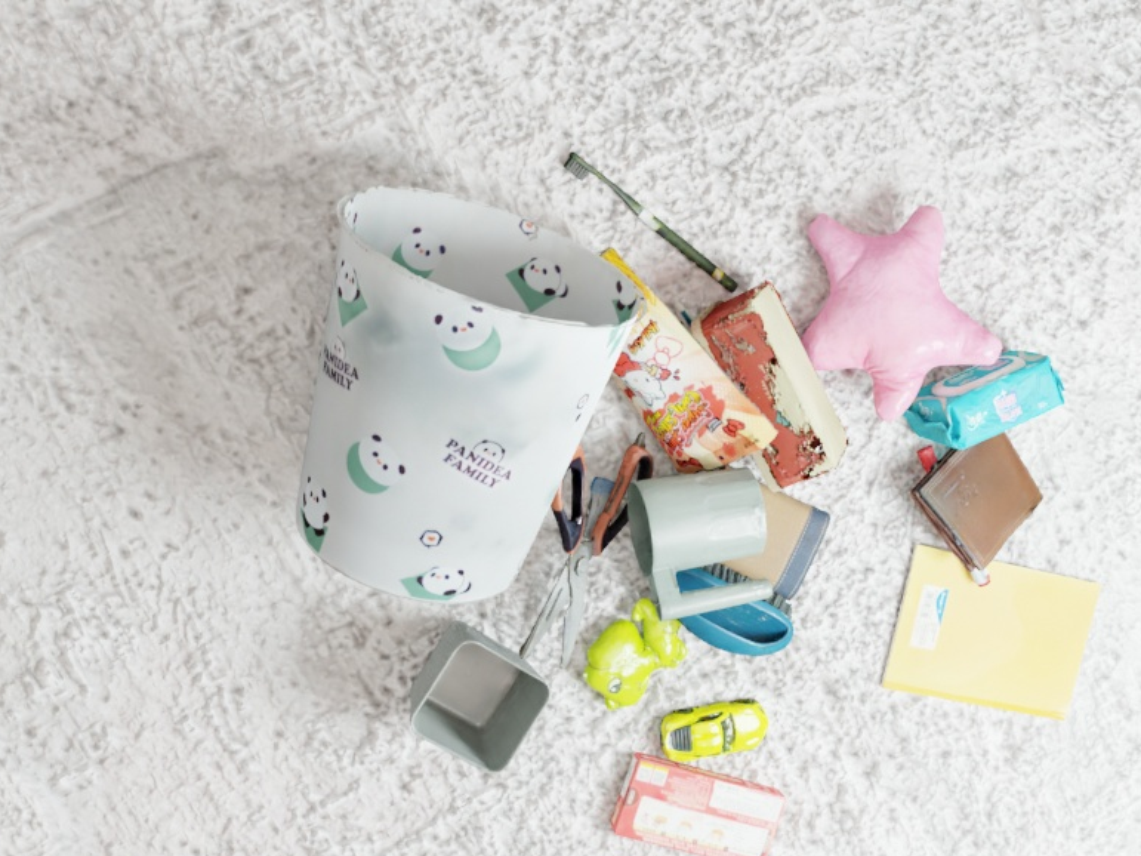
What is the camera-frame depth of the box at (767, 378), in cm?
117.9
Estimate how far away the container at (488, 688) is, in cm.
114.9
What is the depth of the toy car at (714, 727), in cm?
125.7
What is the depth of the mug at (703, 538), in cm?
116.2
